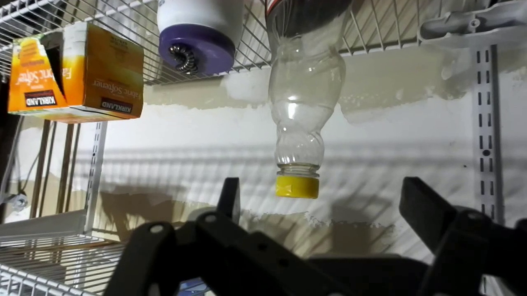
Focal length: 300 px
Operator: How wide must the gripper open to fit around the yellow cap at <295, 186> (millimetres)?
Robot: ~16 millimetres
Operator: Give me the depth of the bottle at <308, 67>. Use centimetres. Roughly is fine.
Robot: ~26 centimetres
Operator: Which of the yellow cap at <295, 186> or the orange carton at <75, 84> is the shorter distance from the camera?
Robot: The yellow cap
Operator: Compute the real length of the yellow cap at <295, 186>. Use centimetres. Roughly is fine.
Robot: ~3 centimetres
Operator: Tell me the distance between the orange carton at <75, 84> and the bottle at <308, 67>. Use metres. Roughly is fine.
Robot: ~0.36 metres
